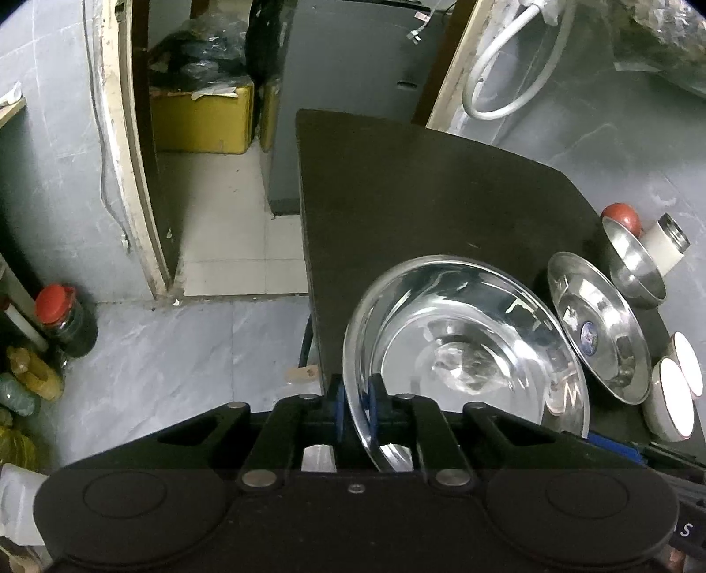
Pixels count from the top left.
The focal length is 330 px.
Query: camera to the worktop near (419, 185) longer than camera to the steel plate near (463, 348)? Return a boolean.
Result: True
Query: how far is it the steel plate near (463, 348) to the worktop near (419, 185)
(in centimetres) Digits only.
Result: 18.7
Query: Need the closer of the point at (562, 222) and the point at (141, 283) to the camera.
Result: point at (562, 222)
